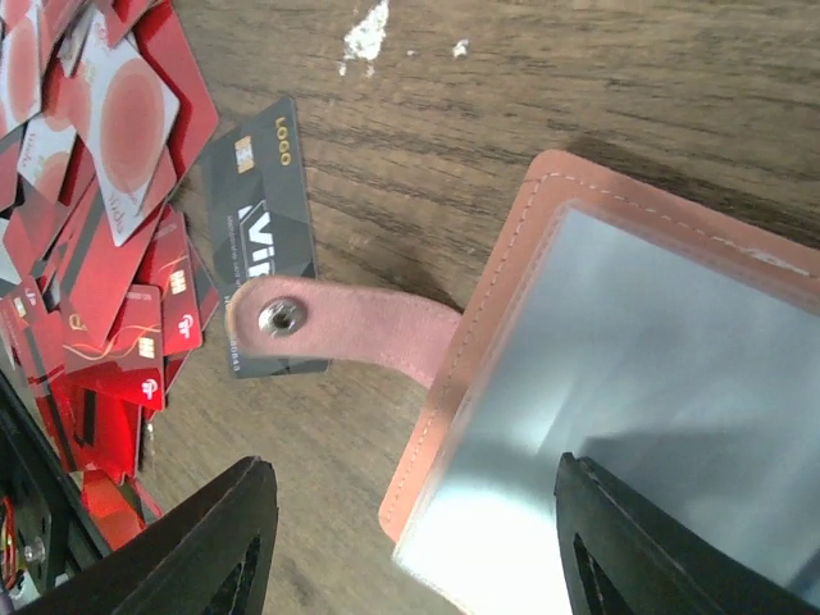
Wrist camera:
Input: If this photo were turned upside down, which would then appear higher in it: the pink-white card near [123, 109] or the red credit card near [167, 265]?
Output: the red credit card
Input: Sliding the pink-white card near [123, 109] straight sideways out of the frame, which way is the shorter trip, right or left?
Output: left
